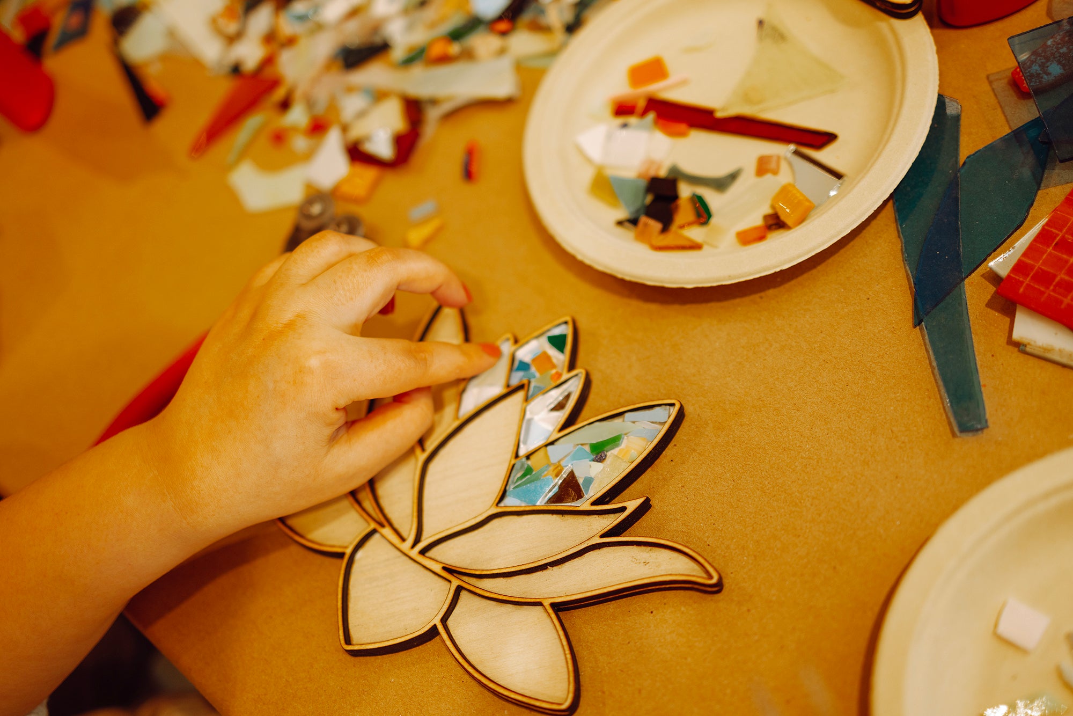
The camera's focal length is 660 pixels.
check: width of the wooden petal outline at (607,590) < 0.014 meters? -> no
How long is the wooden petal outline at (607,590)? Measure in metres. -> 0.116
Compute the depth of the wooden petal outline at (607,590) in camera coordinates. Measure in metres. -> 0.285
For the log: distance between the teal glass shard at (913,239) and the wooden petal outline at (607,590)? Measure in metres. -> 0.229
